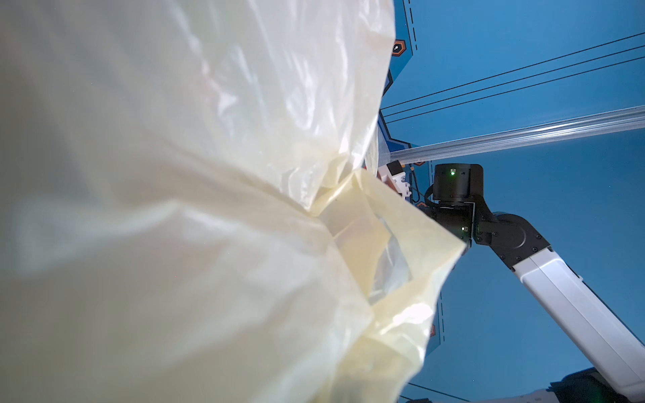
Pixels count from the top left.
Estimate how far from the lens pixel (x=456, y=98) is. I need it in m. 0.708 meters
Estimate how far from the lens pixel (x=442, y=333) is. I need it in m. 0.706 meters
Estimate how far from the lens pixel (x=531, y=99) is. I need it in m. 0.676 meters
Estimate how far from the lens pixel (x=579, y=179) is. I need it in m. 0.680 meters
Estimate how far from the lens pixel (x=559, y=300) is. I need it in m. 0.309 meters
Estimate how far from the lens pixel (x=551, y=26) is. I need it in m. 0.511 meters
